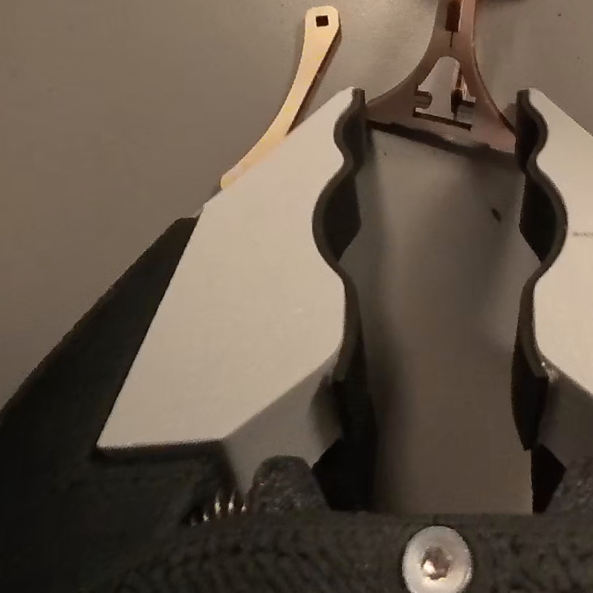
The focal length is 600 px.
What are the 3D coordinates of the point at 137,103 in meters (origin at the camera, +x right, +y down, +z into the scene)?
(-0.040, -0.052, 0.164)

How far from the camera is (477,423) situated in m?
0.14

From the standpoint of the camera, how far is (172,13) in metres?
0.16

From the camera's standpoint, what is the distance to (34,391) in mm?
82

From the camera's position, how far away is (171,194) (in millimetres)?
160

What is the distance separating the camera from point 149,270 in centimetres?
9.4

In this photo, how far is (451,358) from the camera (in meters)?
0.14

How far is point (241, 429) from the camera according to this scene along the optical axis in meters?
0.07

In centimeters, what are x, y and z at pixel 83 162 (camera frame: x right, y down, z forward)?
(-5.2, -3.6, 16.6)

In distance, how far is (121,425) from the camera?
0.08m

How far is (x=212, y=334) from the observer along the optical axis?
8.3 centimetres
